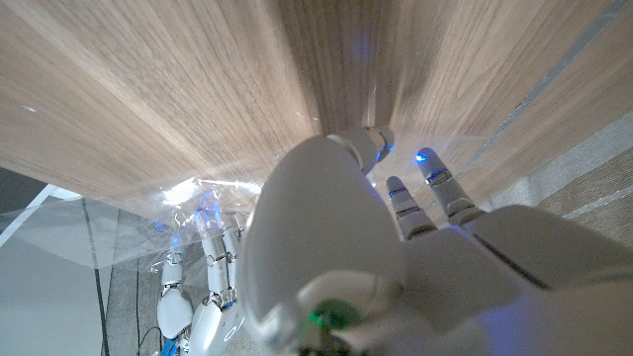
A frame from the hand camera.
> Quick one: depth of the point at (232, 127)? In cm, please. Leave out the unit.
16.0
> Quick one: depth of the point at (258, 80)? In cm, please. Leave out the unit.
13.4
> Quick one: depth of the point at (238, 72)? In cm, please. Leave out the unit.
12.7
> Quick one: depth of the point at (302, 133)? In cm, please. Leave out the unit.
18.3
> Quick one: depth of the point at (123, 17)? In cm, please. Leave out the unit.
9.4
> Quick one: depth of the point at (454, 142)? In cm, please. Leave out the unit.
27.1
